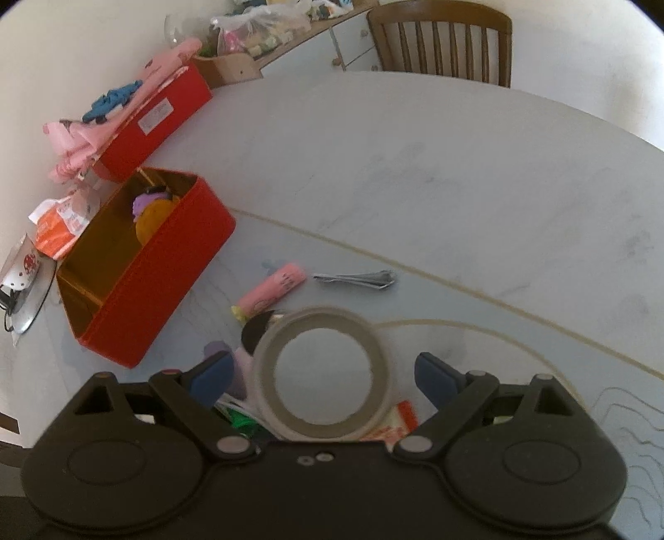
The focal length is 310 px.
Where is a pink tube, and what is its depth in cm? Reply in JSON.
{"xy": [289, 276], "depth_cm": 21.8}
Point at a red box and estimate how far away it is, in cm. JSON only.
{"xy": [120, 289], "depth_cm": 20.7}
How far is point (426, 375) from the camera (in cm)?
11.4
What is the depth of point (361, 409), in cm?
14.9
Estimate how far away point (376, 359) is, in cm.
15.6
